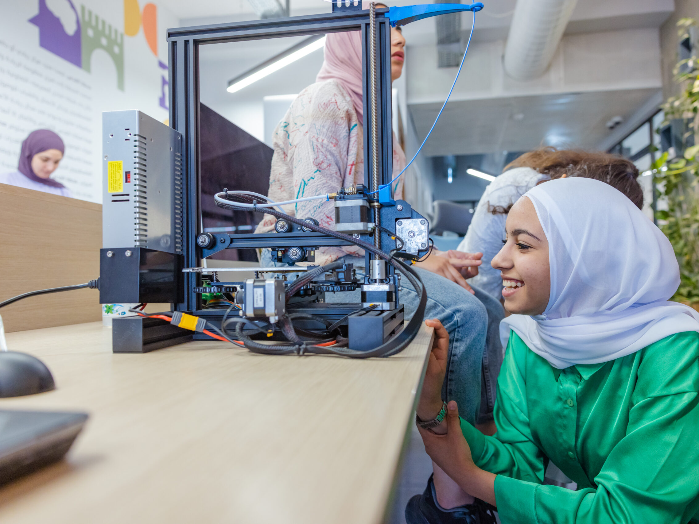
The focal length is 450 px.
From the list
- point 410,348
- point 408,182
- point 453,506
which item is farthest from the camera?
point 408,182

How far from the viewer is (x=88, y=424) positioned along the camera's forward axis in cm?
28

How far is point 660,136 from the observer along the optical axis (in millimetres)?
3699

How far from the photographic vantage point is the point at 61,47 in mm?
2587

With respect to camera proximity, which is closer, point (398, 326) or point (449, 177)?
point (398, 326)

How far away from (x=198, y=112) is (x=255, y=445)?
65 cm

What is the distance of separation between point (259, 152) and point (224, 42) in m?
0.64

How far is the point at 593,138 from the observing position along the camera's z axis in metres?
6.00

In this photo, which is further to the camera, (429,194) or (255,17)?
(429,194)

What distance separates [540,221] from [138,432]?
27.3 inches

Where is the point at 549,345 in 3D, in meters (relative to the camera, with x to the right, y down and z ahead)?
(0.35, 0.15, 0.77)

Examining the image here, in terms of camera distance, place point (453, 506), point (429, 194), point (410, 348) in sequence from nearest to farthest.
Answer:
point (410, 348), point (453, 506), point (429, 194)

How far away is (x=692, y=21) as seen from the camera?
2.79m

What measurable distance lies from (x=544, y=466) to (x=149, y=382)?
771 millimetres

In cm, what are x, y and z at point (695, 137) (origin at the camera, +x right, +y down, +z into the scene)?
(260, -94, 331)

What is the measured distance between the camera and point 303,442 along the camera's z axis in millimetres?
254

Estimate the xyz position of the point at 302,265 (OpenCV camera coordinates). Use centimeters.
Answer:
(-10, 1, 93)

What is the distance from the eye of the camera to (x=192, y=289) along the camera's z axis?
71cm

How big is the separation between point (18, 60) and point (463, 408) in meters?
2.70

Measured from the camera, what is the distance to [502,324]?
3.25 ft

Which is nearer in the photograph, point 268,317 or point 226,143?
point 268,317

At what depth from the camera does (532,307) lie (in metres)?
0.81

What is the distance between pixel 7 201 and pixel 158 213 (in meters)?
0.45
